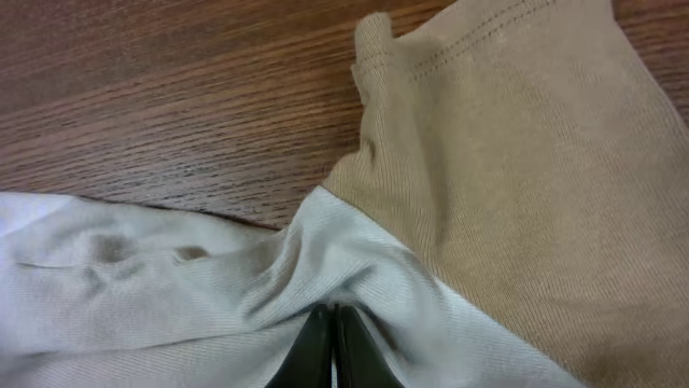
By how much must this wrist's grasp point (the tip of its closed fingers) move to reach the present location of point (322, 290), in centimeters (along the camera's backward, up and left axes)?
(-0.5, 0.7, 0.5)

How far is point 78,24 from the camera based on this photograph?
0.440ft

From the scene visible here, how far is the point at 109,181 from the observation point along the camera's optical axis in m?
0.124

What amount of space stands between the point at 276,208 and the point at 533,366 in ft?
0.268

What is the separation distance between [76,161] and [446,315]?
0.138 m

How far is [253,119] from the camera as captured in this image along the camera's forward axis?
0.113m

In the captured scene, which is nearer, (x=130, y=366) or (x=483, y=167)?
(x=483, y=167)

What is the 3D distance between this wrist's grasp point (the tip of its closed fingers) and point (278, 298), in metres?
0.020

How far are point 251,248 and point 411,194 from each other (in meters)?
0.051

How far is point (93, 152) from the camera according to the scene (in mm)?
127

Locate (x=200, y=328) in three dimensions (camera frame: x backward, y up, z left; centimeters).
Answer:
(-10.9, -4.2, 4.4)

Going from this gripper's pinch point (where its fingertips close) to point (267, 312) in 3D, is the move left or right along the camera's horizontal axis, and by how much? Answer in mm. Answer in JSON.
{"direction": "left", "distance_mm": 22}

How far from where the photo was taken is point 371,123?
3.79 inches

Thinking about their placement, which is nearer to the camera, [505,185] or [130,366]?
[505,185]

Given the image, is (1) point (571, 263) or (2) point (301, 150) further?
(2) point (301, 150)

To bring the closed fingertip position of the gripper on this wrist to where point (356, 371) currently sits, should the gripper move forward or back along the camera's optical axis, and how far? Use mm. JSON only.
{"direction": "back", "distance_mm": 35}

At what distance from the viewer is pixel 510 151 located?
9.2 centimetres

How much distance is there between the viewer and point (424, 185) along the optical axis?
95mm

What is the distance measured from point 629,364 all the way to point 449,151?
67 mm

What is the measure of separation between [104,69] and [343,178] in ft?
0.339

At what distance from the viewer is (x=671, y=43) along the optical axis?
0.289 ft

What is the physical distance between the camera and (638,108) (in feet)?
0.280

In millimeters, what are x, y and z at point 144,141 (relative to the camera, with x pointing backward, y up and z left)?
(-122, 18, 69)

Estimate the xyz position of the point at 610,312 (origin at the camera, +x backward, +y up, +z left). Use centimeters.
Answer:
(-8.4, -2.9, -6.5)

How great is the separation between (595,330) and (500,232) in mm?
32
